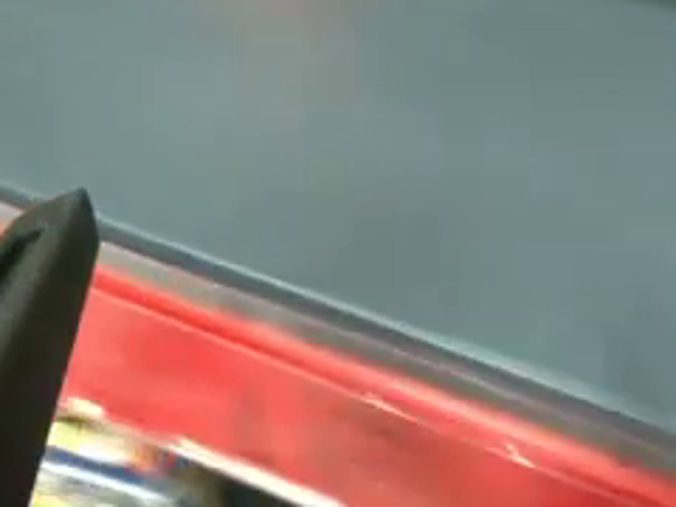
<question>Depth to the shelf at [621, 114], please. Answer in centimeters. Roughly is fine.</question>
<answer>It's roughly 22 cm from the lens.</answer>
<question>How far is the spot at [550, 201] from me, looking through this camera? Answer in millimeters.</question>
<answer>It's about 198 mm away.</answer>
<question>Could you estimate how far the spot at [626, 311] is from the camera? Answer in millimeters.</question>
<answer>Somewhere near 180 mm.</answer>
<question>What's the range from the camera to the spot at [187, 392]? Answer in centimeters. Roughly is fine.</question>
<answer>The spot at [187, 392] sits about 19 cm away.</answer>
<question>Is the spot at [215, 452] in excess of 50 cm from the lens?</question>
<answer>No.</answer>
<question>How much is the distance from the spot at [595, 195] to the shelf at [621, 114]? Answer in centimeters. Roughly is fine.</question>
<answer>Approximately 3 cm.</answer>
